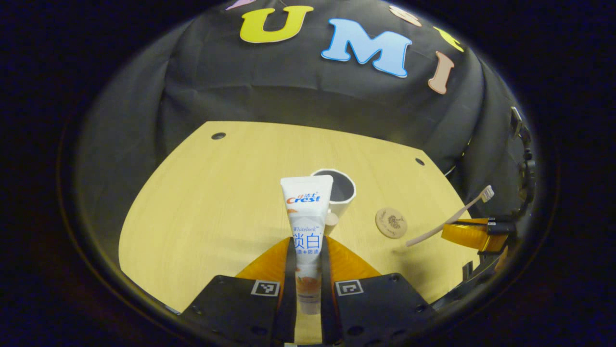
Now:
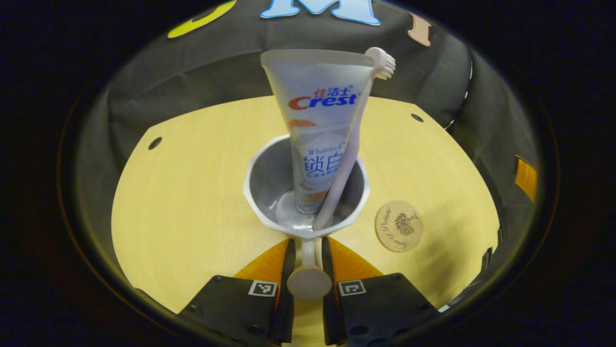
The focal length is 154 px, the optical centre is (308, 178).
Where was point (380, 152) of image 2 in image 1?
[384, 180]
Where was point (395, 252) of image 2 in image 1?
[387, 236]
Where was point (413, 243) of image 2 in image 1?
[400, 233]
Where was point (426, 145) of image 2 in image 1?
[420, 180]
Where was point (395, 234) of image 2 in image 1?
[387, 225]
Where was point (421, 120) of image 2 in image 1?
[423, 164]
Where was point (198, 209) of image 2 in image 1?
[266, 189]
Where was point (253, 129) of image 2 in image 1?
[305, 151]
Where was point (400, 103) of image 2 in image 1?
[408, 148]
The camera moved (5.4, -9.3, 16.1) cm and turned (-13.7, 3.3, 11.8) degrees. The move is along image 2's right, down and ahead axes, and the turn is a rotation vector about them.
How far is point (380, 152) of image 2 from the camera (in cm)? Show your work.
In image 1: (384, 180)
Lens distortion: too large to triangulate
Depth ~ 31.6 cm
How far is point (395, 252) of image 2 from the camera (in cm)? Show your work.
In image 1: (387, 236)
Lens distortion: too large to triangulate
Depth ~ 19.0 cm
